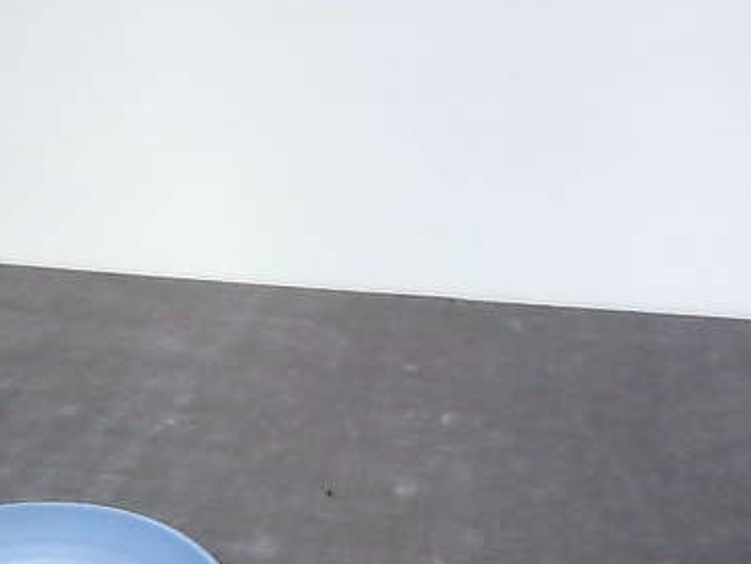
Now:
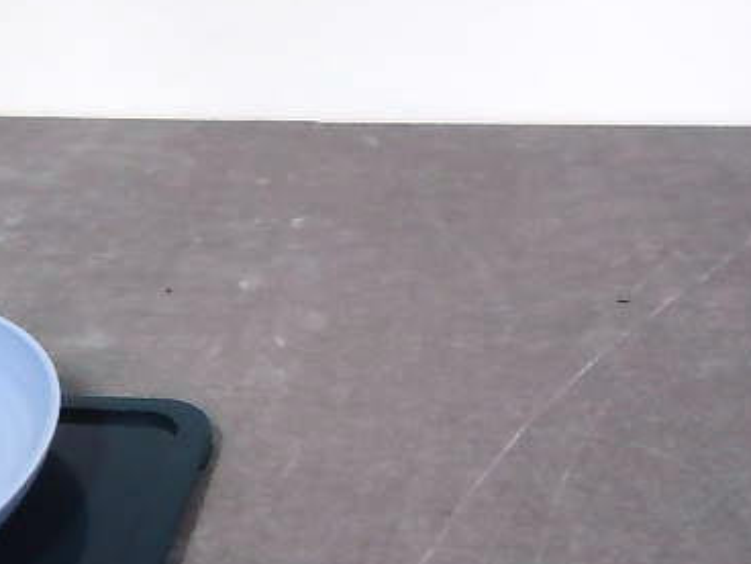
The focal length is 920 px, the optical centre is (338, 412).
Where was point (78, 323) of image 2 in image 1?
[248, 526]
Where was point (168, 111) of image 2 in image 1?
[320, 281]
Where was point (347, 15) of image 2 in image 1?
[499, 207]
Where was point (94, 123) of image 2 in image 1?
[252, 290]
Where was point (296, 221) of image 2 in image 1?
[446, 418]
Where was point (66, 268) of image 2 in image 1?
[233, 460]
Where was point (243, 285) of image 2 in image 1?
[400, 491]
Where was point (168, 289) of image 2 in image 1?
[329, 491]
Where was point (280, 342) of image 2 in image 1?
[439, 563]
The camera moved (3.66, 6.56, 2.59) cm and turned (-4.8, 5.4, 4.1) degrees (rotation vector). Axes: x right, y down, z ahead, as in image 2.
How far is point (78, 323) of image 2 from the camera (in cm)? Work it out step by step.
Same point in image 1: (248, 526)
Lens distortion: small
Corrected for the turn = (248, 526) rotated by (4.8, -5.4, -4.1) degrees = (166, 459)
Shift in y = 459 - 323 = 136 px
Pixels from centre = 459 - 412 = 47 px
Depth = (focal length × move down - pixels from centre × move ahead) / shift = (920 × 6.56 - 47 × 2.59) / 136 = (6035.2 - 121.73) / 136 = 5913.47 / 136 = 43.5 cm
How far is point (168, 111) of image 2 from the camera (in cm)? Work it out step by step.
Same point in image 1: (320, 281)
Lens distortion: small
Corrected for the turn = (320, 281) rotated by (4.8, -5.4, -4.1) degrees = (220, 205)
Shift in y = 205 - 111 = 94 px
Pixels from centre = 205 - 412 = -207 px
Depth = (focal length × move down - pixels from centre × move ahead) / shift = (920 × 6.56 - (-207) × 2.59) / 94 = (6035.2 - (-536.13)) / 94 = 6571.33 / 94 = 69.9 cm
